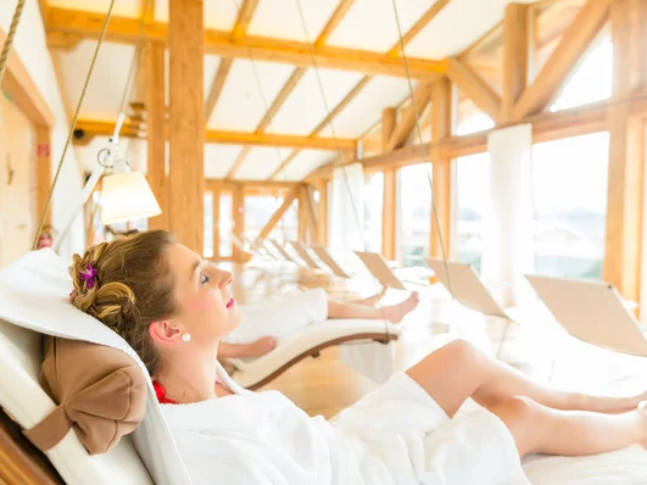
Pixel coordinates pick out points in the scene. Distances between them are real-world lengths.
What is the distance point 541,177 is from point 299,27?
3.13 metres

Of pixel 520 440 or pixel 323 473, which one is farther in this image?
pixel 520 440

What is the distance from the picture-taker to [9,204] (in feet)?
12.4

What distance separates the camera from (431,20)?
19.0 feet

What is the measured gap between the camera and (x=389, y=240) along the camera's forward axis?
28.4ft

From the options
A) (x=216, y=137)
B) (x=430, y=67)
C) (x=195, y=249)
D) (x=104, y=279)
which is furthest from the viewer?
(x=216, y=137)

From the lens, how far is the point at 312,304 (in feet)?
8.80

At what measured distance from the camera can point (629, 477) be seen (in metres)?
1.14

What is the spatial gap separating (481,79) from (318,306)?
475 centimetres

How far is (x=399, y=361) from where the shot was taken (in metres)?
2.81

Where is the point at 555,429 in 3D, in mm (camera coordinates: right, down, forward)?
(555, 448, 1227)

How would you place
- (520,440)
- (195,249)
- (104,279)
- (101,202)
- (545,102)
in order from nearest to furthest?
(104,279)
(520,440)
(101,202)
(195,249)
(545,102)

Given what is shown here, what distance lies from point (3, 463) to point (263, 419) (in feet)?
1.65

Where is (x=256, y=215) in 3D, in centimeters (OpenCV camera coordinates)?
(-166, -68, 1262)

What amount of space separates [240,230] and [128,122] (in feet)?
14.6

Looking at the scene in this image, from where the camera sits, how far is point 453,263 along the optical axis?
3.29 meters

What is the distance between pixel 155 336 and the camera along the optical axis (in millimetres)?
982

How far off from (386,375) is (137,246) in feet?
5.61

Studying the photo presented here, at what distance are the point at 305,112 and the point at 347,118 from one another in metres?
0.76

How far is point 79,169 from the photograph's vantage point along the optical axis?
9.42 meters

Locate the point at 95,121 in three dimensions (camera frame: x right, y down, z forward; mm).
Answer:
(-3678, -1957, 8220)

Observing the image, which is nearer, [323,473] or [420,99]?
[323,473]

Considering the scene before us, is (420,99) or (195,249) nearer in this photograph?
(195,249)
